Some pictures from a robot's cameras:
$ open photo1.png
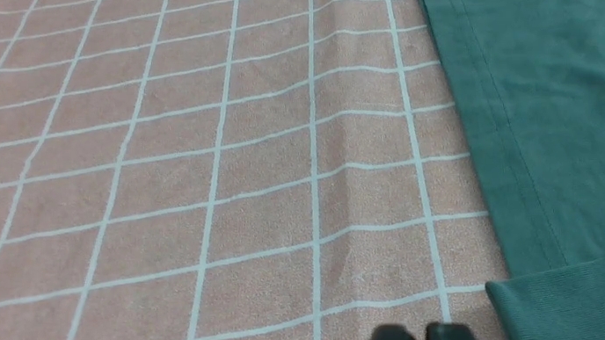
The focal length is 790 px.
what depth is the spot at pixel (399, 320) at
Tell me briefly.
It's about 11 inches away.
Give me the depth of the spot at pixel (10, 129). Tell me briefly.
Its depth is about 18 inches.
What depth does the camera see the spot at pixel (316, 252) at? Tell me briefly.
13 inches or so.
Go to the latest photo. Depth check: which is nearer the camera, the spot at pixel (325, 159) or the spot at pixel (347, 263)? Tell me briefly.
Should be the spot at pixel (347, 263).
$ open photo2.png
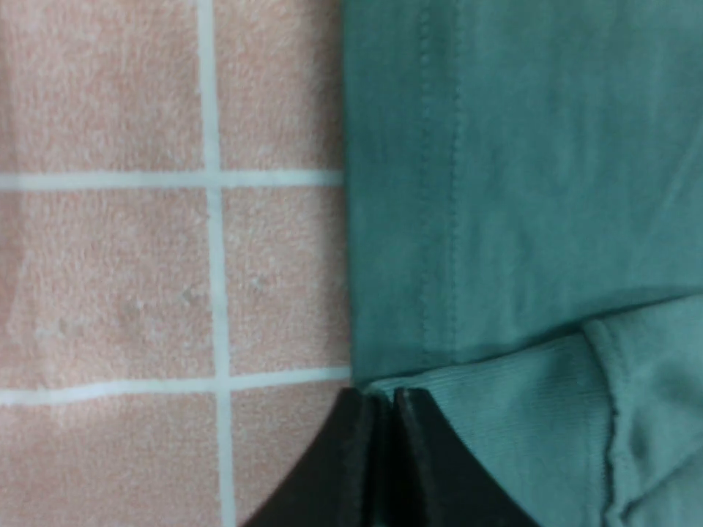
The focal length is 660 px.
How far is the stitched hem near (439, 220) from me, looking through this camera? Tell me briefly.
5 inches from the camera.
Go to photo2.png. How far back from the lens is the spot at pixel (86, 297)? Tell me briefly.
The spot at pixel (86, 297) sits about 5 inches away.
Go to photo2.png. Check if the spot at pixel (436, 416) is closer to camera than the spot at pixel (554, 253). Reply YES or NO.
YES
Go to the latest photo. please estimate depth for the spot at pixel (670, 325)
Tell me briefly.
5 inches, roughly.
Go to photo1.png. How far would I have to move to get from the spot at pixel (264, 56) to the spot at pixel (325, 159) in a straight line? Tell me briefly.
Roughly 4 inches.
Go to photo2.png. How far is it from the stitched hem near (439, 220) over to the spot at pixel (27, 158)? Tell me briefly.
Roughly 3 inches in a straight line.
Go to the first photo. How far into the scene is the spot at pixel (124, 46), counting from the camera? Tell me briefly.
I'd estimate 19 inches.
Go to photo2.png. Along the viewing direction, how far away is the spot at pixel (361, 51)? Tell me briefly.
Estimated at 5 inches.
